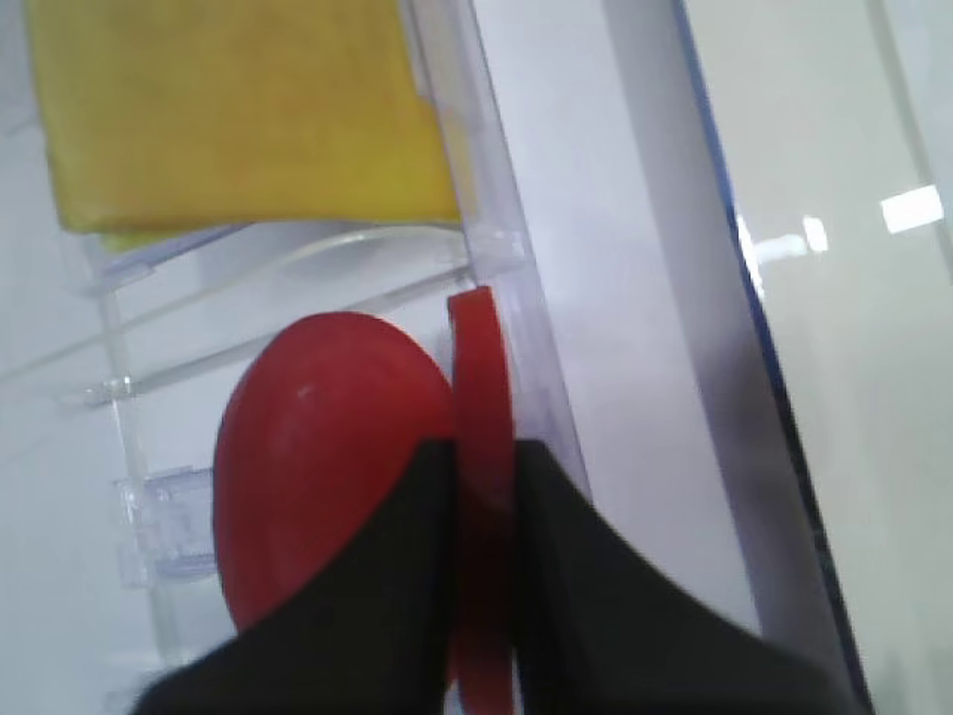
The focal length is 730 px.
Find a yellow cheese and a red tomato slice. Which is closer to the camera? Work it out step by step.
Yellow cheese: at (225, 105), depth ~ 15.2 cm
Red tomato slice: at (480, 359), depth ~ 10.8 cm
Comparison: 10.8 < 15.2
Answer: red tomato slice
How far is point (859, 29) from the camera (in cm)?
14.5
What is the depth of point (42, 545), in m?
0.31
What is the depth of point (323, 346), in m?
0.15
